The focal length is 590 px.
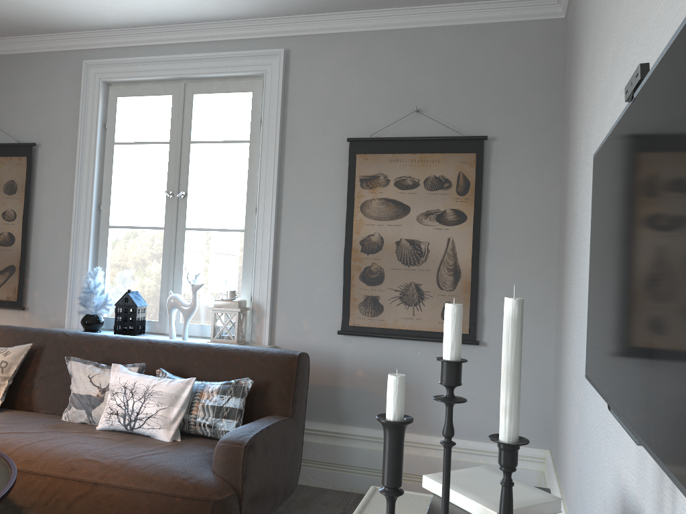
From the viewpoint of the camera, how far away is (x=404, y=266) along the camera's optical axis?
331 centimetres

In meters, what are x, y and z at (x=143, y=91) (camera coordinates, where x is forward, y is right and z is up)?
(3.92, -1.32, 1.07)

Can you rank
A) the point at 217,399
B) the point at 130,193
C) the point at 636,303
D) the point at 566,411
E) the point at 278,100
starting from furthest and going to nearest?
the point at 130,193 → the point at 278,100 → the point at 217,399 → the point at 566,411 → the point at 636,303

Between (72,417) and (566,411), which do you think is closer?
(566,411)

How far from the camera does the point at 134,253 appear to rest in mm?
3878

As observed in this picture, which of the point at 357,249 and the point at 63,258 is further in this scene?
the point at 63,258

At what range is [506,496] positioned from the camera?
0.88 m

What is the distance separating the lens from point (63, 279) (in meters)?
3.96

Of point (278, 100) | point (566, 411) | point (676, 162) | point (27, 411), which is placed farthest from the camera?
point (278, 100)

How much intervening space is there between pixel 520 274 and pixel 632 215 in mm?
2163

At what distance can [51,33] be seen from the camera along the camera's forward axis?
3987 mm

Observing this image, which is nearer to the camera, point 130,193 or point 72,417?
point 72,417

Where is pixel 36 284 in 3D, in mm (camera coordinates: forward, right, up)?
(4015, -2072, -209)

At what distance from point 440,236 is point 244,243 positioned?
1.22 meters

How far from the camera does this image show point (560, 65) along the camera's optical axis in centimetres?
318

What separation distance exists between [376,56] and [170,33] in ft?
4.48

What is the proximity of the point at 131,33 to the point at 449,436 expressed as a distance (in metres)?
3.77

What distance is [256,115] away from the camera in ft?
12.1

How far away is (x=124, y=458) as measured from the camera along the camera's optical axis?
238 cm

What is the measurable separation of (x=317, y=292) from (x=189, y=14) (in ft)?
6.05

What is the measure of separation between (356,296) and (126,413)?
1.35 meters

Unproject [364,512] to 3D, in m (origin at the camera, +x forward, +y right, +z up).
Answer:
(1.14, 0.04, -0.50)

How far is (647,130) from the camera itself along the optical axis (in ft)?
3.23
